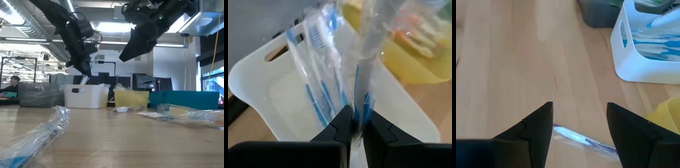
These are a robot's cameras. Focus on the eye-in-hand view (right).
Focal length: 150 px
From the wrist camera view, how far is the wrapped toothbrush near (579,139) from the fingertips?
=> 0.136 metres from the fingertips.
